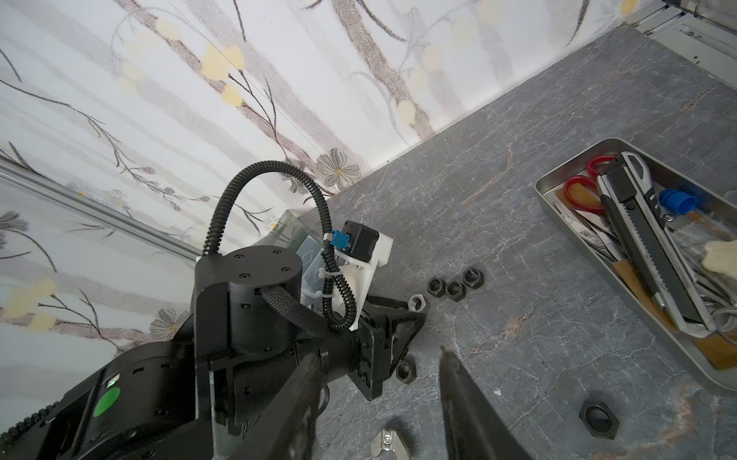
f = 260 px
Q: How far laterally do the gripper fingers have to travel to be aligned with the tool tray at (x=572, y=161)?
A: Approximately 21.2 cm right.
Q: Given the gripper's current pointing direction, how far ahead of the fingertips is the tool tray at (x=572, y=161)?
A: Looks like 21.2 cm.
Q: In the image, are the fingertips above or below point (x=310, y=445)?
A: The fingertips appear above point (x=310, y=445) in the image.
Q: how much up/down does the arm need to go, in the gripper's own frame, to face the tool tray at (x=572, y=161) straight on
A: Target offset 1.5 cm up.
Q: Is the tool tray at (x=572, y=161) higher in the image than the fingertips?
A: Yes.
